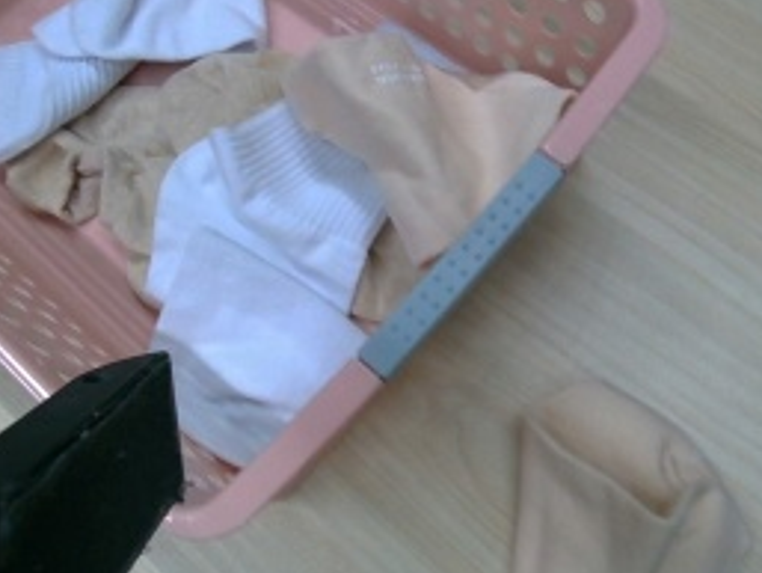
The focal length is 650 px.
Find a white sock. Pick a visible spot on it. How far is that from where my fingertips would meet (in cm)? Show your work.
Where the fingertips would meet: at (473, 372), depth ≈ 11.2 cm
White sock: at (146, 19), depth ≈ 28.4 cm
Forward = object depth - fingertip depth = 28.4 - 11.2 = 17.2 cm
Right of the fingertips ≈ -13.1 cm
Down from the fingertips ≈ -14.7 cm
Straight-line distance = √(forward² + right² + down²) = √(17.2² + (-13.1)² + (-14.7)²) = 26.1 cm
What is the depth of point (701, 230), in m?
0.264
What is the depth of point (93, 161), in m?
0.268
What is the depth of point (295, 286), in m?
0.253
